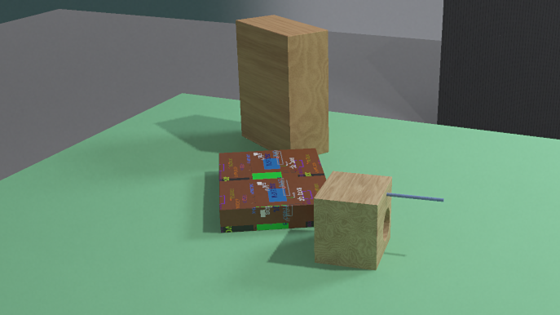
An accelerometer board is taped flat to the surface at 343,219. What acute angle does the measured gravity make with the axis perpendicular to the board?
around 90 deg
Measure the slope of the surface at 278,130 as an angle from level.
around 90 deg
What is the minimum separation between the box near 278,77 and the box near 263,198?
around 0.031 m
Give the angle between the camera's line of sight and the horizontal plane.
around 21 deg
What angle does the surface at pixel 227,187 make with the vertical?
around 90 deg
